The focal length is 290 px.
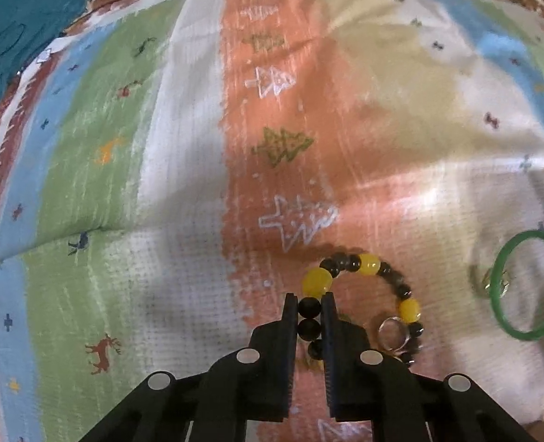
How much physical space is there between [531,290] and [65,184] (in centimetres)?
37.8

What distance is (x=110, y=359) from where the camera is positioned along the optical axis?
145 millimetres

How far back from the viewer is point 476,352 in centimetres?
12.9

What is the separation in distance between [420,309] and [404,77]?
0.197 metres

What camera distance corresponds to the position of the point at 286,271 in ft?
0.523

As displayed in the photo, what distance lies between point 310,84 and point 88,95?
243 mm

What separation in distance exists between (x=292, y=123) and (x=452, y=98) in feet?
0.481

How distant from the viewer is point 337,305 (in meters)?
0.152

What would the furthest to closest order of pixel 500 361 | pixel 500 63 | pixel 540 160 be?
pixel 500 63
pixel 540 160
pixel 500 361

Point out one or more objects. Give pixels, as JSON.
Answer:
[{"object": "silver ring", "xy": [391, 331]}, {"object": "dark-and-yellow beaded bracelet", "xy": [363, 293]}]

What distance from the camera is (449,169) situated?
162 mm

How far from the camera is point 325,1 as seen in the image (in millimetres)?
278

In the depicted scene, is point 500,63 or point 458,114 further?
point 500,63

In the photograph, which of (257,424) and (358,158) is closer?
(257,424)

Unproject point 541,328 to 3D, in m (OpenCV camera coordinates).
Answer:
(0.187, 0.075, 0.122)

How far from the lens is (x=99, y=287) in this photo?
15.8 cm

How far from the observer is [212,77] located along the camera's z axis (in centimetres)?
22.9

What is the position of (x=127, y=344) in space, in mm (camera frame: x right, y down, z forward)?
(-91, 73, 147)
